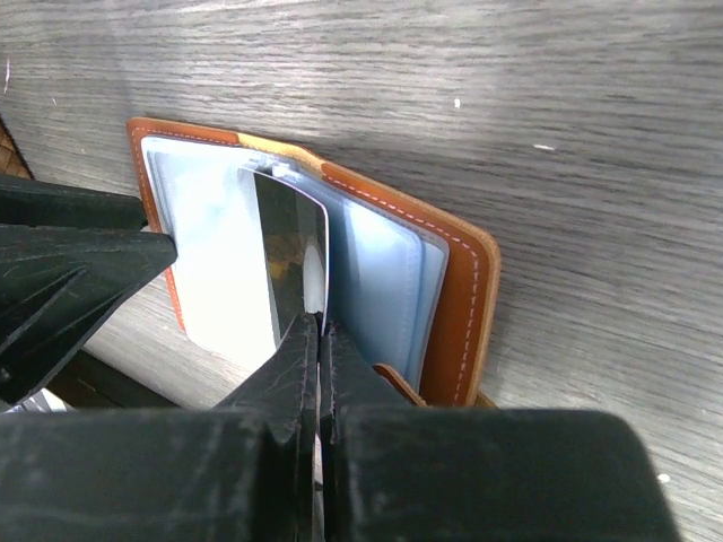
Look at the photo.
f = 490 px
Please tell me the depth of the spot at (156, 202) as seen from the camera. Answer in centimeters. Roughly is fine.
19 centimeters.
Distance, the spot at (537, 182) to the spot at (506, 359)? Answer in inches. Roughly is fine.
2 inches.
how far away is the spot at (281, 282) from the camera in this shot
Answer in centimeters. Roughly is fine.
17 centimeters.
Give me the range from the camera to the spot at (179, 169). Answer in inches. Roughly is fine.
7 inches.
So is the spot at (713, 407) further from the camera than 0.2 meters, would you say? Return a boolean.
False
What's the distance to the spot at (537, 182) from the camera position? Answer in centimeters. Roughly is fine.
11 centimeters.
